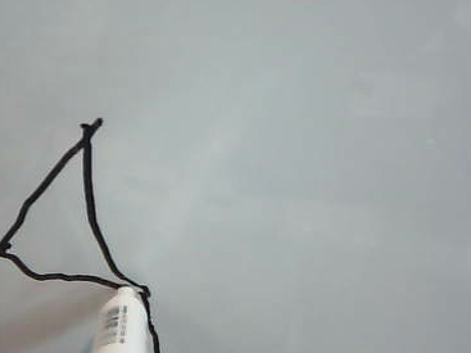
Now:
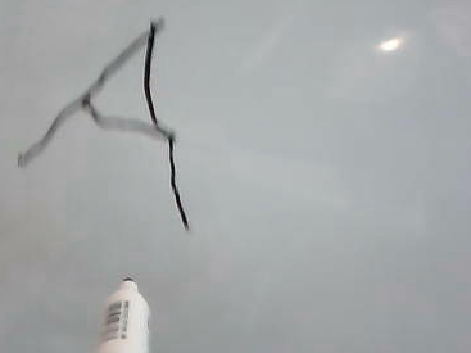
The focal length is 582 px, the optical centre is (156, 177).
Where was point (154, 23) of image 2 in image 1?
[88, 125]
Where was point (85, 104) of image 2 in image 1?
[5, 256]
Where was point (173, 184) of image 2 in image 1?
out of view
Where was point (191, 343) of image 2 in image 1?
out of view
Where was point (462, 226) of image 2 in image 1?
out of view
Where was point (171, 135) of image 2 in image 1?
[143, 288]
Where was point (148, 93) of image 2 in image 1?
[96, 233]
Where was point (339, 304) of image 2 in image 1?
out of view
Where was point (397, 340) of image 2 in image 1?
out of view
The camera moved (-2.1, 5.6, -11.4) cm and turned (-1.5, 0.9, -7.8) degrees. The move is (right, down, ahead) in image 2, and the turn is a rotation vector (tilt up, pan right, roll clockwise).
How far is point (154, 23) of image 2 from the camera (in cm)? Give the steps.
Match in image 1: (88, 125)
Lens distortion: small
Without the rotation = (88, 125) rotated by (1.5, -0.9, 7.8) degrees = (87, 100)
Shift in y = 100 − 23 = 77 px
Pixels from centre = 100 − 177 = -77 px
Depth = (focal length × move down − pixels from centre × move ahead) ÷ shift = (582 × 5.6 − (-77) × (-11.4)) ÷ 77 = (3259.2 − 877.8) ÷ 77 = 2381.4 ÷ 77 = 30.9 cm
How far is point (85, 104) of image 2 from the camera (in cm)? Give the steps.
Match in image 1: (5, 256)
Lens distortion: small
Without the rotation = (5, 256) rotated by (1.5, -0.9, 7.8) degrees = (-13, 219)
Shift in y = 219 − 104 = 115 px
Pixels from centre = 219 − 177 = 42 px
Depth = (focal length × move down − pixels from centre × move ahead) ÷ shift = (582 × 5.6 − 42 × (-11.4)) ÷ 115 = (3259.2 − (-478.8)) ÷ 115 = 3738 ÷ 115 = 32.5 cm
